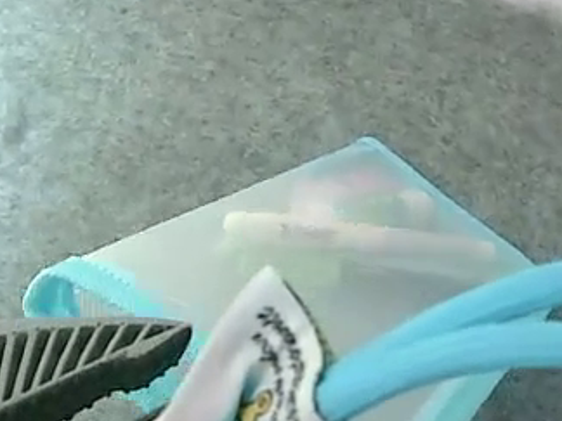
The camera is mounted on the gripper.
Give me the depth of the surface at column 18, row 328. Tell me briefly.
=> 6.7 inches from the camera.
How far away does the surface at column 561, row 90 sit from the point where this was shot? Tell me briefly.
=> Maybe 17.6 inches.
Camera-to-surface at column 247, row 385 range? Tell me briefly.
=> Around 4.5 inches.
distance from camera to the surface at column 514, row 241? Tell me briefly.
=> It's 15.5 inches away.
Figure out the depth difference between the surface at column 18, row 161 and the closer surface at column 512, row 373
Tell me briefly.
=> Roughly 3.3 inches.
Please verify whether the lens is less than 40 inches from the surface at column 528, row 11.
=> Yes
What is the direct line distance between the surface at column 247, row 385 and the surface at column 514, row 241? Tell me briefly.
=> Straight line: 12.0 inches.
